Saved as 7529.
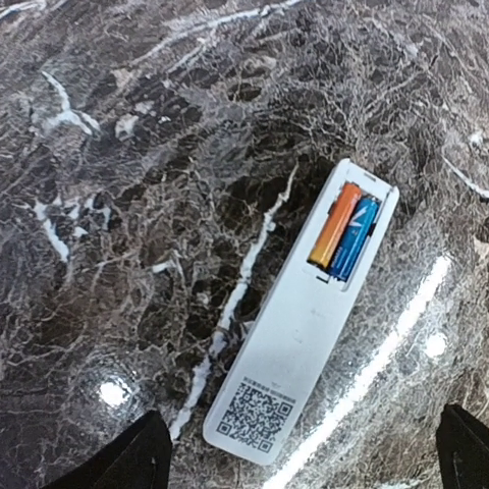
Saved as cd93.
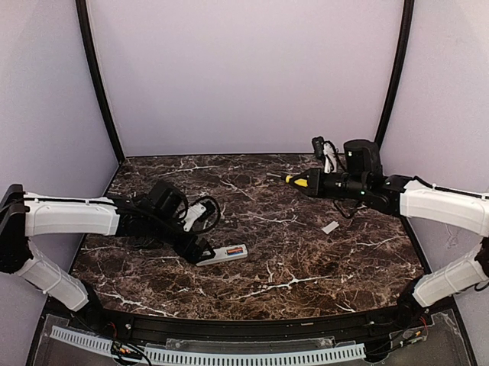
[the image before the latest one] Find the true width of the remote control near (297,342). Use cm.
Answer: 3.6 cm
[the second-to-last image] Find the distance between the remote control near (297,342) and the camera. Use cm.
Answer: 14.7 cm
